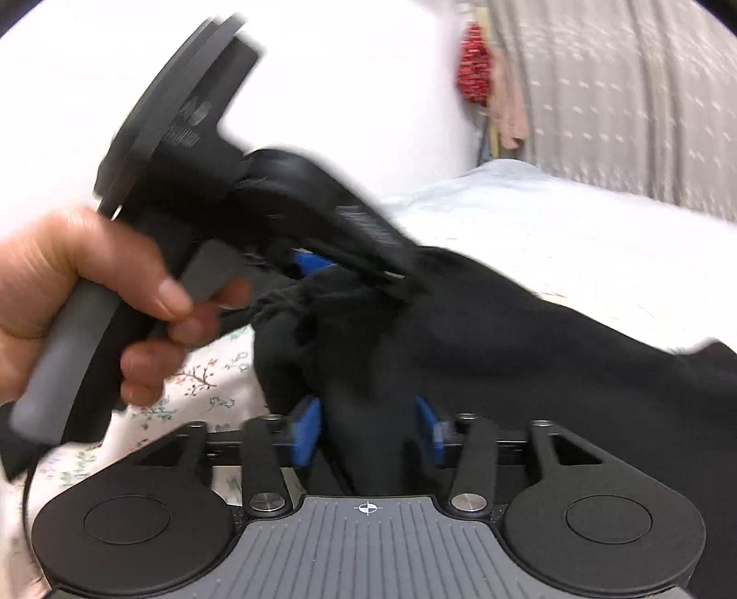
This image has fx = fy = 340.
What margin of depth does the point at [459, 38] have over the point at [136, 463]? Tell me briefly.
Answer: Around 1.597 m deeper.
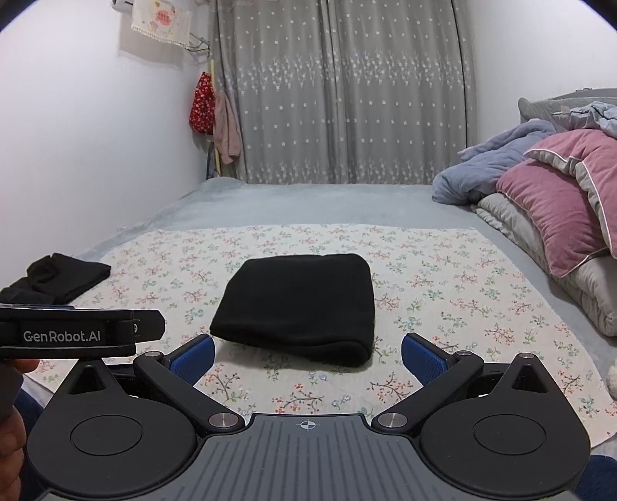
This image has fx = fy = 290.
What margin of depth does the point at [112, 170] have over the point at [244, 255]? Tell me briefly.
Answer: Around 0.724 m deeper.
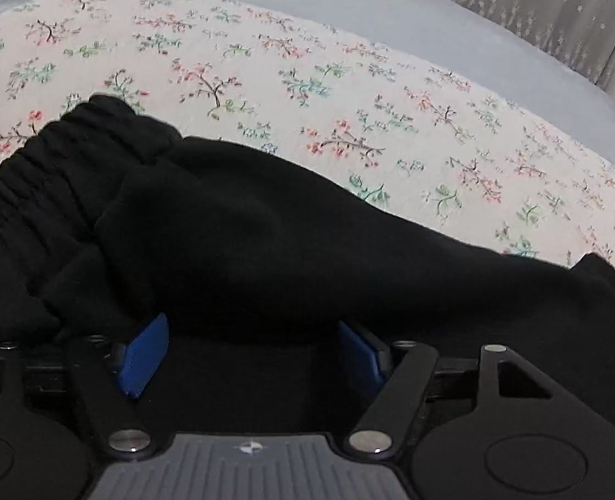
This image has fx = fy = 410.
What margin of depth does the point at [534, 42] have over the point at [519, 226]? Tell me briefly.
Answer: Around 1.473 m deeper.
